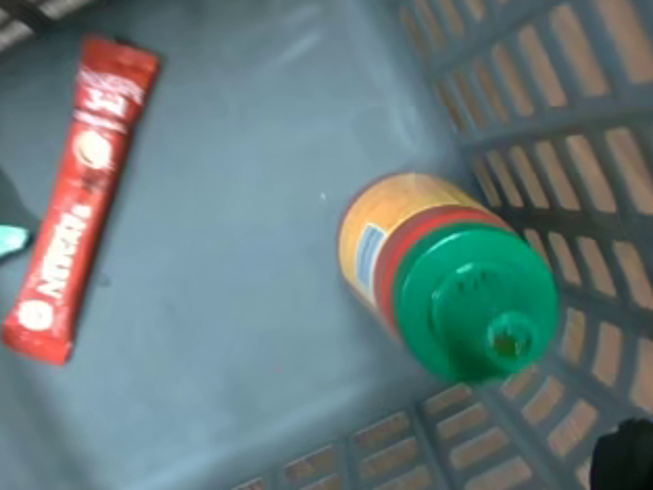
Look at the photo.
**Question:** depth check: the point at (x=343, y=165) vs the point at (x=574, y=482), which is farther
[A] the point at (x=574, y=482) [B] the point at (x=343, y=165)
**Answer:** B

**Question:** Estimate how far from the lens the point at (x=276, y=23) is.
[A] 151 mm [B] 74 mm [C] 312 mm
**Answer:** C

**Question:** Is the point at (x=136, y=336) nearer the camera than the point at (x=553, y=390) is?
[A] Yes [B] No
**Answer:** B

